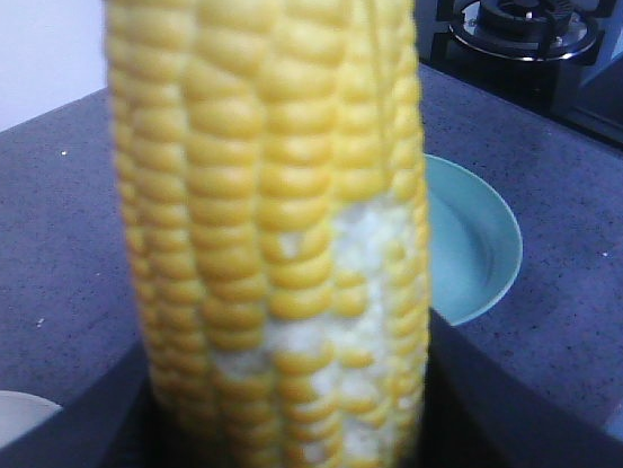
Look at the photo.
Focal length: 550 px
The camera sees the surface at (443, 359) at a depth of 9.0 cm.
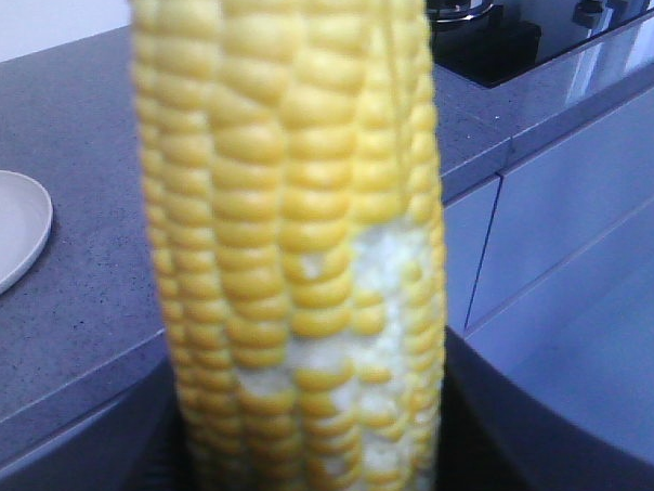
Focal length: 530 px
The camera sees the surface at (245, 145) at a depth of 6.6 cm.
